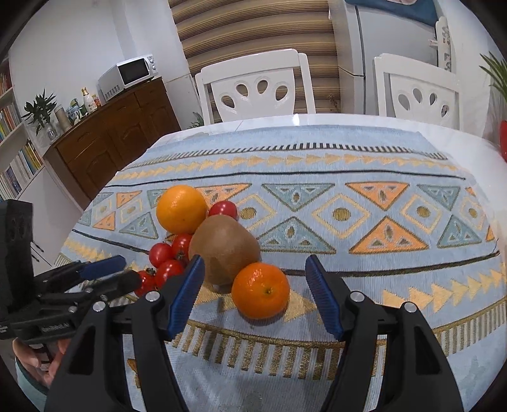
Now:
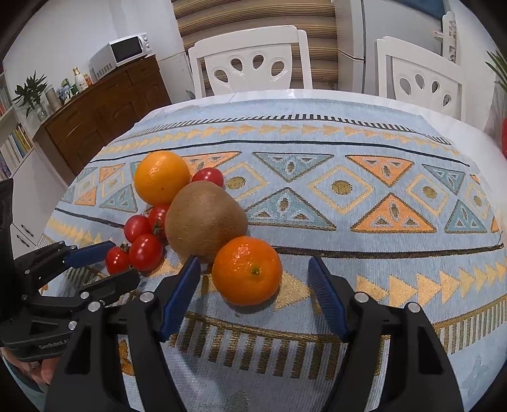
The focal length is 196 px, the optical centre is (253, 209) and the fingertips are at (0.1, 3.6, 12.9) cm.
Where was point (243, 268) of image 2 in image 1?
[257, 288]
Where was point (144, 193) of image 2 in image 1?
[166, 223]
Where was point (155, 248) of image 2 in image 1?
[179, 273]
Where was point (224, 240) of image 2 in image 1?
[241, 266]
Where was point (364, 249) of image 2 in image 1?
[360, 268]
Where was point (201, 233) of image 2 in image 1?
[222, 261]
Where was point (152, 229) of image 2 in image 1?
[176, 255]
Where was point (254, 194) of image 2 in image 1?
[265, 223]
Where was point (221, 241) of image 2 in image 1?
[239, 267]
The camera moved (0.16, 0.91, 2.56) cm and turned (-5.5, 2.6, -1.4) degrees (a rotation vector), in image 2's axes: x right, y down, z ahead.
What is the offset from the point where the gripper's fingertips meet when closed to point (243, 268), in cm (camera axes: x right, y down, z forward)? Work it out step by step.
In image 1: (257, 288)
Lens distortion: small
Corrected for the turn = (257, 288) rotated by (5.5, -2.6, 1.4) degrees = (246, 267)
Disparity in x = 246 − 243 = 3 px, too small to triangulate
Estimated depth ≈ 10.1 cm
Right of the camera = (x − centre x) × depth ÷ focal length = (243 − 253) × 10.1 ÷ 196 = -0.5 cm
Down from the camera = (y − centre y) × depth ÷ focal length = (268 − 209) × 10.1 ÷ 196 = 3.0 cm
Offset = (right, down, depth) − fingertips = (-0.5, 3.0, 10.1) − (0.1, 3.6, 12.9) = (-0.6, -0.6, -2.8) cm
Between the fingers? maybe
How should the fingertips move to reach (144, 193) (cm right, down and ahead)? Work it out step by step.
In image 1: (166, 223)
Lens distortion: too large to triangulate
Estimated depth ≈ 16.1 cm
Right of the camera ≈ -10.2 cm
Down from the camera ≈ -1.5 cm
Offset = (right, down, depth) − fingertips = (-10.2, -1.5, 16.1) − (0.1, 3.6, 12.9) = (-10.3, -5.1, 3.2) cm
Between the fingers? no
